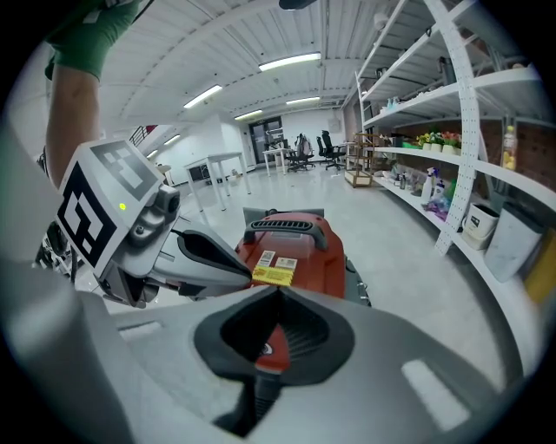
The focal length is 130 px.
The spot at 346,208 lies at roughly 125.3 centimetres from the camera.
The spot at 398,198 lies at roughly 128.7 centimetres from the camera.
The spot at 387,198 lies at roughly 133.6 centimetres from the camera.
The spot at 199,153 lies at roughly 476.1 centimetres from the camera.
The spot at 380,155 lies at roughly 186.2 centimetres from the camera.
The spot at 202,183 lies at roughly 479.9 centimetres from the camera.
